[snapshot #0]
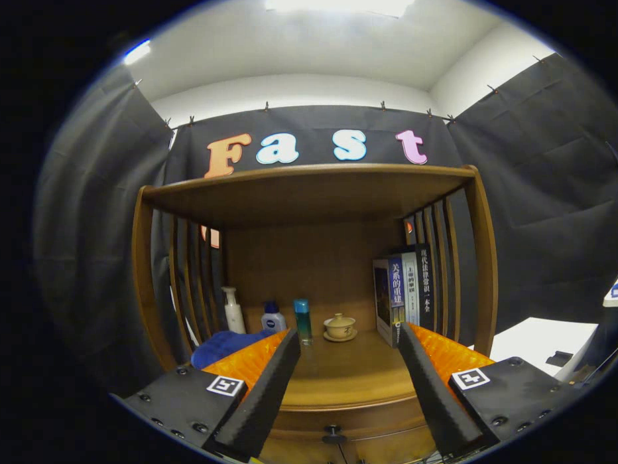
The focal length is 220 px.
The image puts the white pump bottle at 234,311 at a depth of 528 mm.
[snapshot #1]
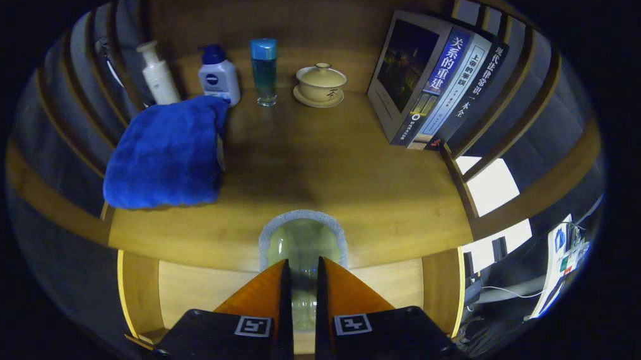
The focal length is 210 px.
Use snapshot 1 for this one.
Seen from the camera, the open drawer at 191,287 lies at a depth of 263 mm.
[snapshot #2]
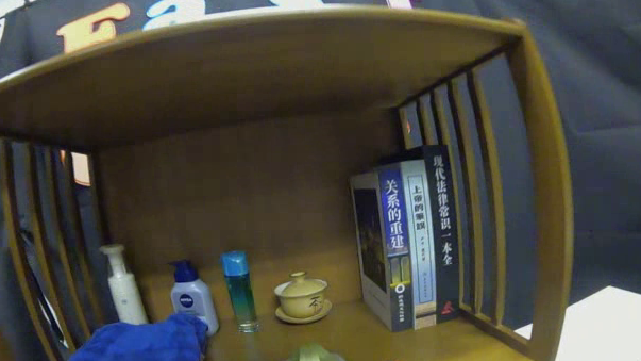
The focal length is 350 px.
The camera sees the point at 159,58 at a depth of 264 mm.
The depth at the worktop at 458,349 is 350 mm.
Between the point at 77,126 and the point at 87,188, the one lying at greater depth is the point at 87,188.
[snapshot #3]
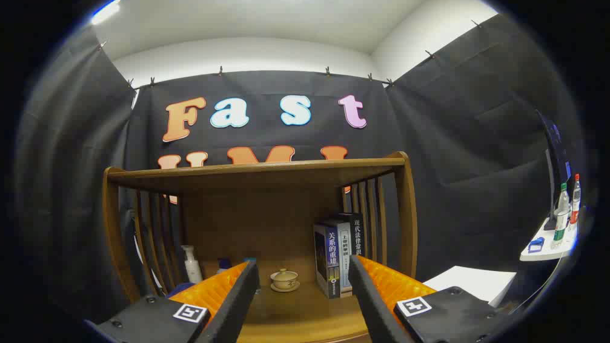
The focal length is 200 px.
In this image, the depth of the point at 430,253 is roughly 986 mm.
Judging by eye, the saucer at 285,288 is 500 mm from the camera.
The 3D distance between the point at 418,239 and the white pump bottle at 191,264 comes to 1281 mm.
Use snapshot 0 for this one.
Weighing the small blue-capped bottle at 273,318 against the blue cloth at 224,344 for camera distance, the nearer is the blue cloth.
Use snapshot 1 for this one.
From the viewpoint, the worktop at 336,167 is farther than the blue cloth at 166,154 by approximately 97 mm.
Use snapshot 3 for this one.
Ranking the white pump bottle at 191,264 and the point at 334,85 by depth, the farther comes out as the point at 334,85.
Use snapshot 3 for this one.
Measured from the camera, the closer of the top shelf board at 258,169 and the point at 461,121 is the top shelf board at 258,169.
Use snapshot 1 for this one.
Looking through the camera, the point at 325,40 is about 285 mm away.
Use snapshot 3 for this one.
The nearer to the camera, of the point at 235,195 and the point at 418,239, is the point at 235,195.
